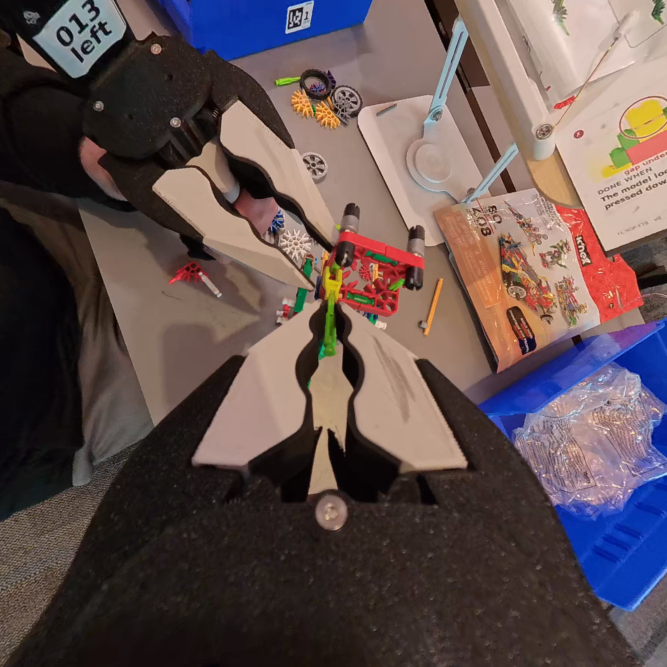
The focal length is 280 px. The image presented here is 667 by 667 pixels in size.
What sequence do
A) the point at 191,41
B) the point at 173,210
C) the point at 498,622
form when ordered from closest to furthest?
the point at 498,622
the point at 173,210
the point at 191,41

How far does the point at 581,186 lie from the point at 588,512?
0.384 metres

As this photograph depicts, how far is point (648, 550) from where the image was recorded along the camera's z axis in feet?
1.014

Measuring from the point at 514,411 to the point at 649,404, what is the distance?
22.9cm

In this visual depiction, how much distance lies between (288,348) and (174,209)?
11.3 cm

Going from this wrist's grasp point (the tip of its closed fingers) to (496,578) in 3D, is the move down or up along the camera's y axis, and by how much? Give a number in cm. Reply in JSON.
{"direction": "down", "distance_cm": 5.3}

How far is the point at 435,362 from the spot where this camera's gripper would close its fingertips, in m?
0.270

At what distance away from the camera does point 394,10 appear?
458 millimetres

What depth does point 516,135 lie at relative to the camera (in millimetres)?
266

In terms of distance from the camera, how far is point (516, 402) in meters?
0.327

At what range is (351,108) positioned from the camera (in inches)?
15.73

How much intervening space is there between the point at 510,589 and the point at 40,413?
40.2cm

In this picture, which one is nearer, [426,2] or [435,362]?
[435,362]

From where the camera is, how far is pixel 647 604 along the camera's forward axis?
126.4 cm

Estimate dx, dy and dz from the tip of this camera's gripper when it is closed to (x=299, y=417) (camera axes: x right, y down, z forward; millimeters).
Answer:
(-10, 37, -78)

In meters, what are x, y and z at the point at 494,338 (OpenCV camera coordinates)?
(0.222, 0.007, 0.387)

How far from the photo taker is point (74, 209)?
1.280 ft

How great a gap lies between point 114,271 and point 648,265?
8.302ft

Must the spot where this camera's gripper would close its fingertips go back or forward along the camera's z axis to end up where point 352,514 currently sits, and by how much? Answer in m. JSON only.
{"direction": "back", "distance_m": 0.101}

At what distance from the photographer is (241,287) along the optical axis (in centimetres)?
32.9

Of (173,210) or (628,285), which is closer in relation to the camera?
(173,210)

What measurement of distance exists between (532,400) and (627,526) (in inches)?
8.40

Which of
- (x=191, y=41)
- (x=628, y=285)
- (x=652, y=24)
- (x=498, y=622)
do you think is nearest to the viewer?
(x=498, y=622)

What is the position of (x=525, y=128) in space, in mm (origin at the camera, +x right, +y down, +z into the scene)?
(170, -182, 248)

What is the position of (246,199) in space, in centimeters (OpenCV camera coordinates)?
(-6.2, -9.5, 19.9)

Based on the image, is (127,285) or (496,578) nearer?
(496,578)

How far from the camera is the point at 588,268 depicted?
1.559ft
